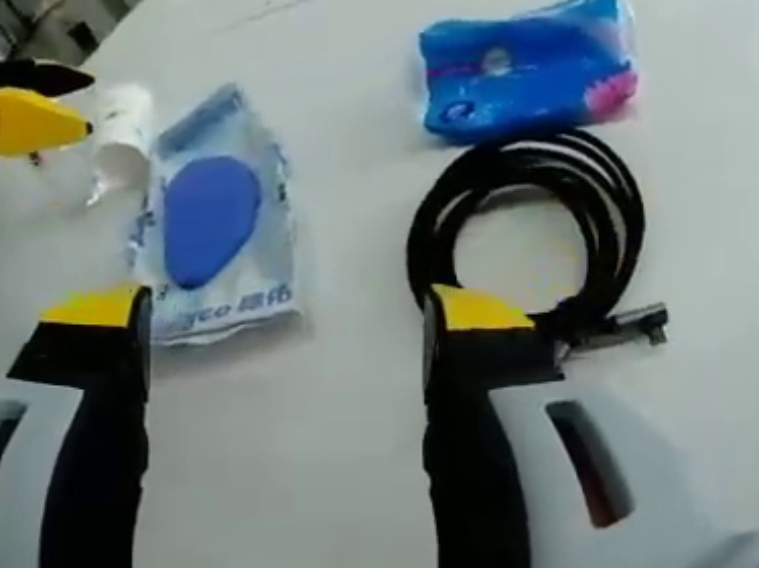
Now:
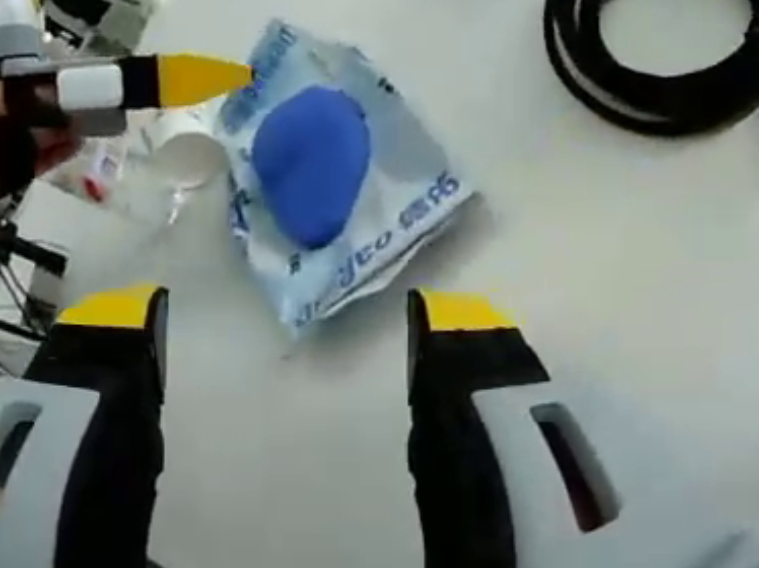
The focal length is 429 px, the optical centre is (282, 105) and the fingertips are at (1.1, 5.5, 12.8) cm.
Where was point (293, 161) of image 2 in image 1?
[192, 211]
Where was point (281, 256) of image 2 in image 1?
[155, 281]
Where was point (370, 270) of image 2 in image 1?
[204, 327]
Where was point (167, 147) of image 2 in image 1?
[103, 149]
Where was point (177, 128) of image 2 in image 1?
[117, 137]
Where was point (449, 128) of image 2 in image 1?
[307, 252]
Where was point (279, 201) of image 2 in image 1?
[169, 237]
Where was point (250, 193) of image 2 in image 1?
[155, 217]
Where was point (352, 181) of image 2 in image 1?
[226, 251]
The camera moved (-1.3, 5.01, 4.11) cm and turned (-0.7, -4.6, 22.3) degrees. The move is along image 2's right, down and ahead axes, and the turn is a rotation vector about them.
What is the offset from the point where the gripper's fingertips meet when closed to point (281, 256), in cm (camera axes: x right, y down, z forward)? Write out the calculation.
Match in image 1: (155, 281)
Lens distortion: too large to triangulate
Depth by eye ≈ 21.7 cm
Right of the camera ≈ -0.1 cm
Down from the camera ≈ 8.0 cm
Offset = (right, down, depth) - fingertips = (-0.1, 8.0, 21.7) - (1.1, 5.5, 12.8) = (-1.2, 2.5, 8.9) cm
Between the fingers? no
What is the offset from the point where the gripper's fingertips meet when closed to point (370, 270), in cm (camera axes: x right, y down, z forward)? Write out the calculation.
Match in image 1: (204, 327)
Lens distortion: too large to triangulate
Depth by eye ≈ 14.9 cm
Right of the camera ≈ 3.3 cm
Down from the camera ≈ 6.1 cm
Offset = (right, down, depth) - fingertips = (3.3, 6.1, 14.9) - (1.1, 5.5, 12.8) = (2.2, 0.6, 2.1) cm
Between the fingers? no
